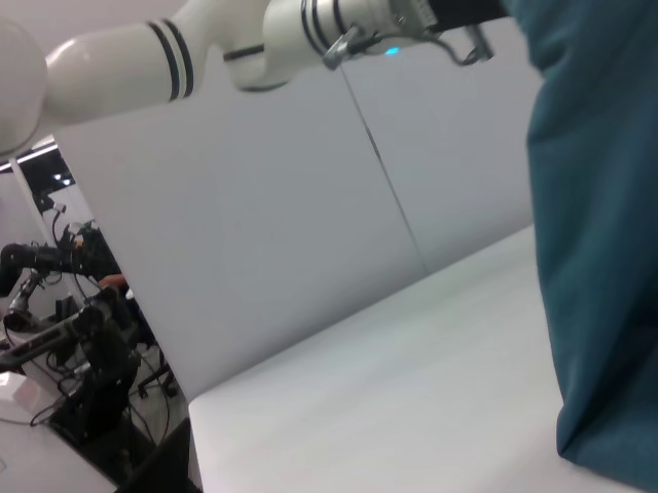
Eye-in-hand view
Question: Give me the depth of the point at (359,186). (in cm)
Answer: 91.7cm.

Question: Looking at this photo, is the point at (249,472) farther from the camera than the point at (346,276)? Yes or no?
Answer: No.

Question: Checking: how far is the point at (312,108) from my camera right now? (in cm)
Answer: 89.8cm.

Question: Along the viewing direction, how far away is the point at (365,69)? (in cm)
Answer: 91.4cm.

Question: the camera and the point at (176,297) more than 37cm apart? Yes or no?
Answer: Yes.

